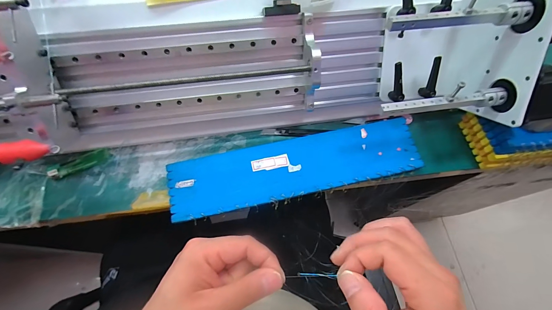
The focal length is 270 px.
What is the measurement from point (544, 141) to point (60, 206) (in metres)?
0.65

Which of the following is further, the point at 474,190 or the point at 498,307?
the point at 498,307

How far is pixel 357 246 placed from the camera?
0.22 meters

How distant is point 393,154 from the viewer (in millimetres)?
382

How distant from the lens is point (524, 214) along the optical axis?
3.884 feet

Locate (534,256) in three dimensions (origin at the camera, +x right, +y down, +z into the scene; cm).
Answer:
(108.4, 42.5, 111.7)

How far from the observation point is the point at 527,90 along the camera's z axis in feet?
0.93

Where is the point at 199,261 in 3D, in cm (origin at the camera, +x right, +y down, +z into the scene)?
(-6.4, 8.9, 22.3)

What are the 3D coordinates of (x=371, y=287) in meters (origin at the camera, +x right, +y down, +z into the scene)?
(0.070, 0.098, 0.196)

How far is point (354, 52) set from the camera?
37.0 centimetres

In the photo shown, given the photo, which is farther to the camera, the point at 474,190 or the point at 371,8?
the point at 474,190

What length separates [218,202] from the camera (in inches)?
13.36

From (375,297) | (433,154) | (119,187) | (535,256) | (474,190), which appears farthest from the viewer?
(535,256)

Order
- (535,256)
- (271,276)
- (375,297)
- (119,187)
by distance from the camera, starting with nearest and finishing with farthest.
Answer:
(375,297), (271,276), (119,187), (535,256)

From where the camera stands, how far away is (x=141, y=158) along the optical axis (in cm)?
37.4

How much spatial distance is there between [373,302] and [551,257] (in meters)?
1.41

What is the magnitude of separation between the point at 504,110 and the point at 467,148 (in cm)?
12.2

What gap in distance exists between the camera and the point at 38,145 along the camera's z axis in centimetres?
24.9

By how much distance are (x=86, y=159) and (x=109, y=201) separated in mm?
74

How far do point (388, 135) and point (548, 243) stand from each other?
49.43 inches

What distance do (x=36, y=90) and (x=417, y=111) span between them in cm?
39.4

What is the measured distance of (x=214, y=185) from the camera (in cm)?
34.8
